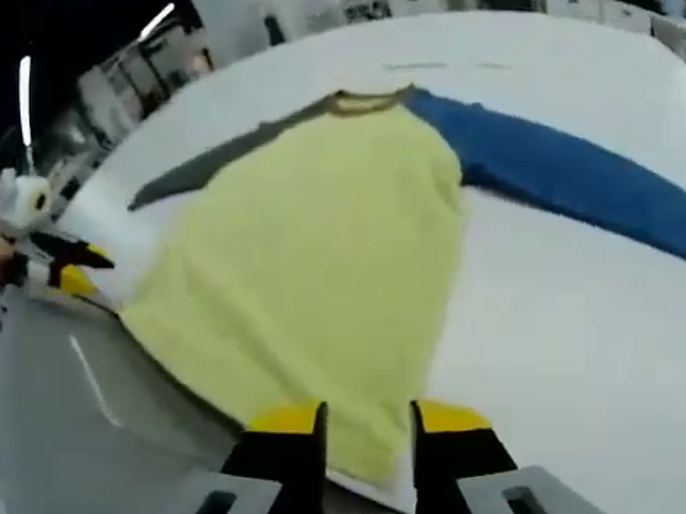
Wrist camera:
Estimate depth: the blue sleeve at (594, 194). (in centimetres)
19.3 cm from the camera.
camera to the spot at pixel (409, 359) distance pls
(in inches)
The spot at pixel (409, 359) sits about 7.0 in away.
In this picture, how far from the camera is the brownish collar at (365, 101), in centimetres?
Approximately 40.9 cm.
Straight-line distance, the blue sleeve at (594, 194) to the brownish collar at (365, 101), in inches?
That's roughly 12.9 in.
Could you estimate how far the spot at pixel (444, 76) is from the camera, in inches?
The depth is 16.1 in.
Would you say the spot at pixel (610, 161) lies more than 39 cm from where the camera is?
no
